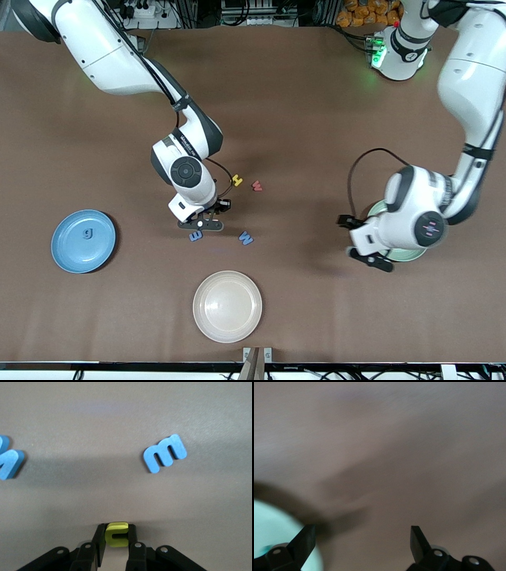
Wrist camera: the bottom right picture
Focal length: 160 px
the mint plate near 263,529 left-right relation to gripper - left
the mint plate near 263,529 forward offset from the fingertips along the gripper's pointing direction - 25 mm
